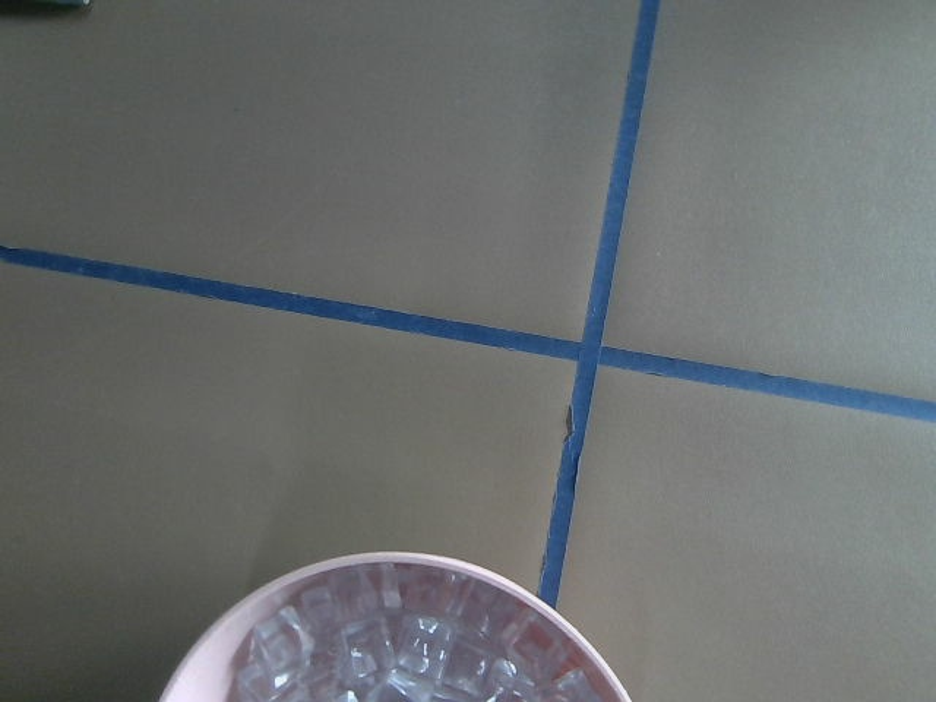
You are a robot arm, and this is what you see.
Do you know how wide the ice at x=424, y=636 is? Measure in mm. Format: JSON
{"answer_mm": 21}
